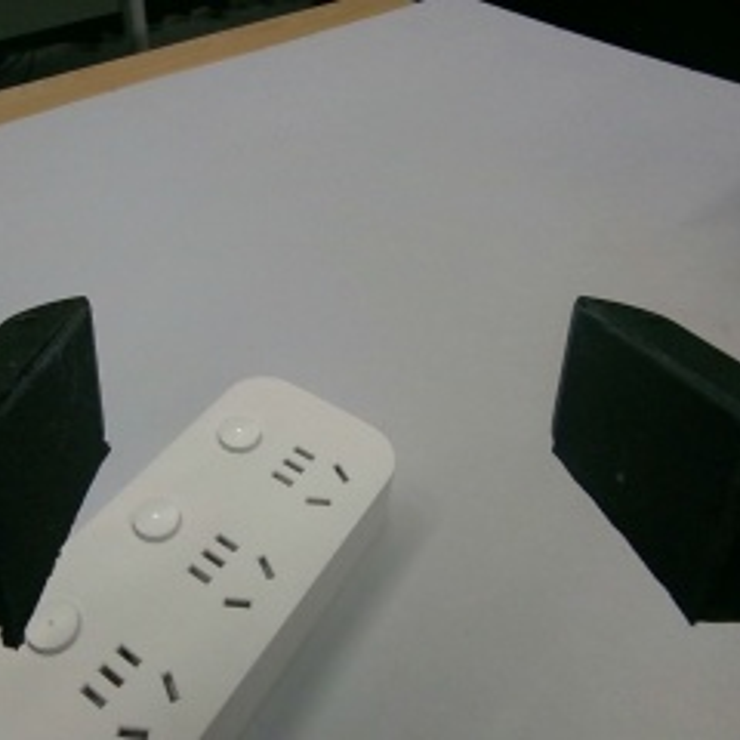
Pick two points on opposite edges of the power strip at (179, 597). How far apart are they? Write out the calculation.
Actual span ≈ 7.0 cm
Opposite edges: (100, 515), (266, 688)
Span in the image = √((266 − 100)² + (688 − 515)²) = 240 px
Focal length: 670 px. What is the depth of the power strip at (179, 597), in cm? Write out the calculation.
Distance = focal length × actual span ÷ span in the image = 670 × 7.0 ÷ 240 = 19.5 cm
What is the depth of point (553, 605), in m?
0.218
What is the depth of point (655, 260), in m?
0.362
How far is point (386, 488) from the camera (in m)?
0.219
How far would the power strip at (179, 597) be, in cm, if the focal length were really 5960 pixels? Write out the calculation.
Distance = focal length × actual span ÷ span in the image = 5960 × 7.0 ÷ 240 = 173.8 cm
